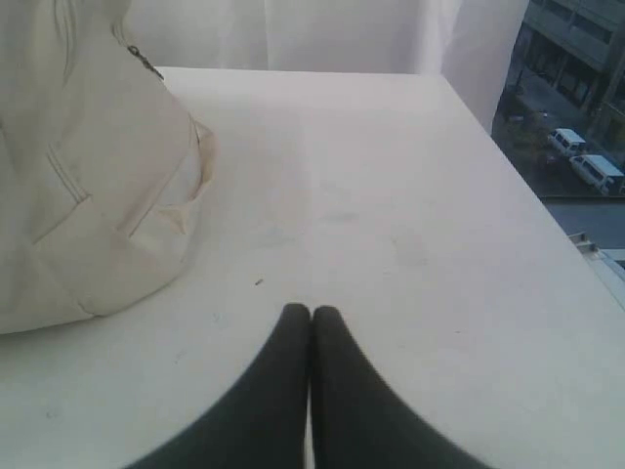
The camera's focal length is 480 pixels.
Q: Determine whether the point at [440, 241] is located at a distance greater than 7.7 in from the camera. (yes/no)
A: yes
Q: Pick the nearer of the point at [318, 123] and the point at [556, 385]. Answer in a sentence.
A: It's the point at [556, 385].
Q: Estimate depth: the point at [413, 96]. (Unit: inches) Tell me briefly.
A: Depth: 25.0 in.
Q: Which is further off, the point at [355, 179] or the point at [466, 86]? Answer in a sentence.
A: That's the point at [466, 86].
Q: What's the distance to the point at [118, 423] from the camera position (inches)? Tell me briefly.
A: Close to 10.2 in.
